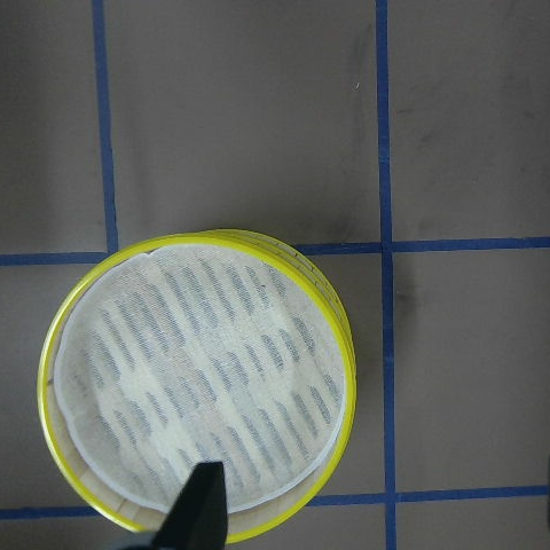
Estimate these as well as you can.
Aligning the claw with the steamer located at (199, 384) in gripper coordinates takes 4.9 inches left and 2.1 inches down.
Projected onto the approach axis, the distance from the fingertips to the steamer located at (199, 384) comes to 9.7 inches.
